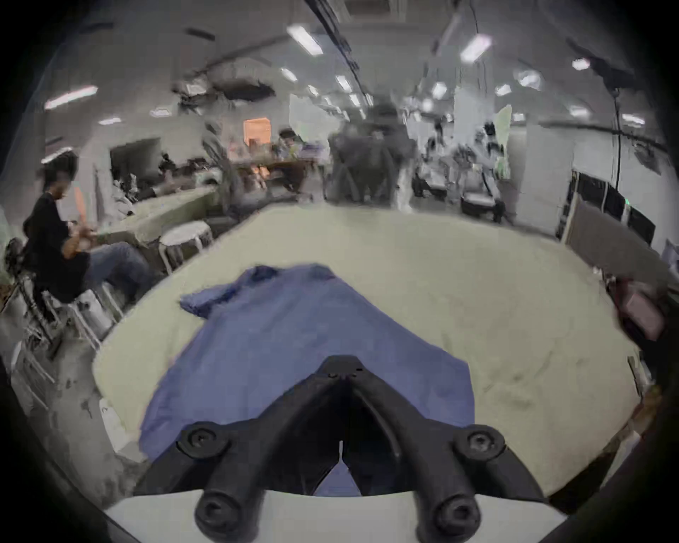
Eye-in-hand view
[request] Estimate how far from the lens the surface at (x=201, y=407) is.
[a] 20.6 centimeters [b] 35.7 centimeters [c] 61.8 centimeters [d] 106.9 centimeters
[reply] [a]
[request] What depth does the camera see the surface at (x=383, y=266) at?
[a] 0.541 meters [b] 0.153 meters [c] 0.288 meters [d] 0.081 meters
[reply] [a]
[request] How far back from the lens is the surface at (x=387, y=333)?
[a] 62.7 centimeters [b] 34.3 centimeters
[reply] [b]
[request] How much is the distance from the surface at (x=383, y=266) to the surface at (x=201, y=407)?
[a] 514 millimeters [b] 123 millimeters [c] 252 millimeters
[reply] [a]
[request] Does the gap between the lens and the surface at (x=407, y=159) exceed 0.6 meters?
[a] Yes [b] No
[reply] [a]
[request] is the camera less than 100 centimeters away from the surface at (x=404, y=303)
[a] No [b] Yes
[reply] [b]
